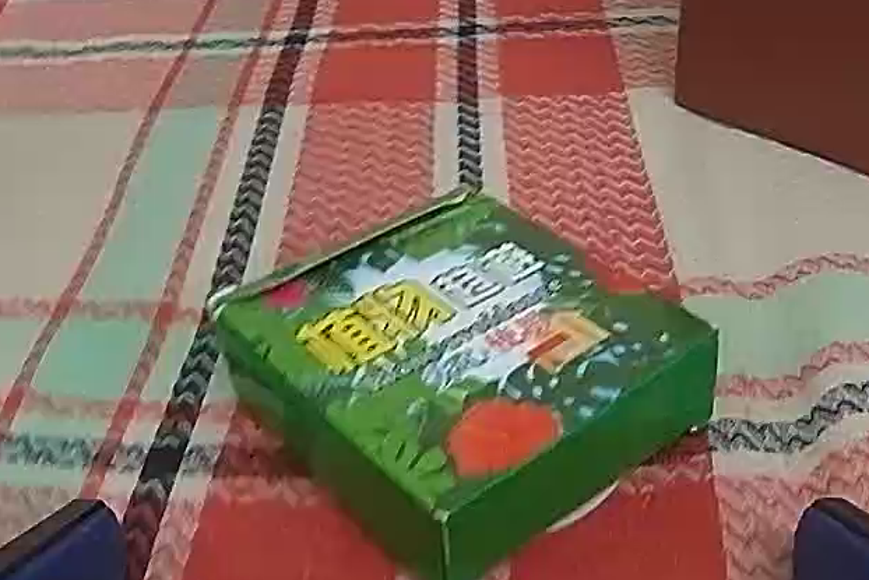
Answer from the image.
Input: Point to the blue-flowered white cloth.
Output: not visible
Input: Can you see the small green box?
Output: yep
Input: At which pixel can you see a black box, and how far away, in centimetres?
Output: not found
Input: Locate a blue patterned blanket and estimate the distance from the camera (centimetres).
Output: blue patterned blanket not found
Input: Where in the image do you see a plaid cloth, and how far from the camera (in centimetres)?
Output: (17, 231), 21.7 centimetres
